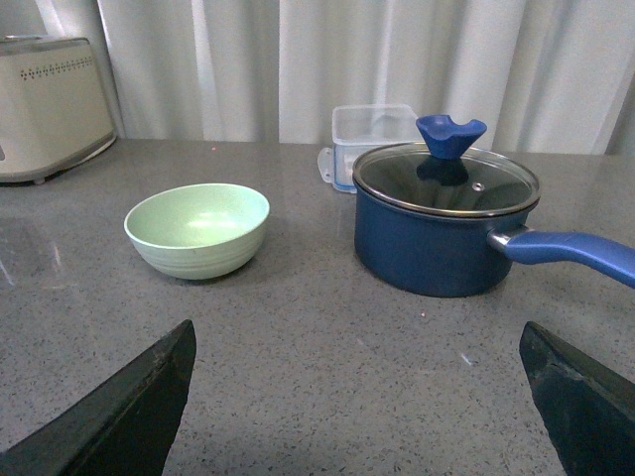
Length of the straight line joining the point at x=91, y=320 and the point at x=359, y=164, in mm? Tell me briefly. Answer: They're about 276 millimeters apart.
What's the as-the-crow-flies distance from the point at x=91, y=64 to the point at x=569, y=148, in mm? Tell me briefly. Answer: Just about 848 millimeters.
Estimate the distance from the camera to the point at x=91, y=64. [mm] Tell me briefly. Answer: 664 millimeters from the camera.
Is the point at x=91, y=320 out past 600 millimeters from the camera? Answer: No.
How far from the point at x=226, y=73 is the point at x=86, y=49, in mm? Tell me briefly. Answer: It's about 230 millimeters.
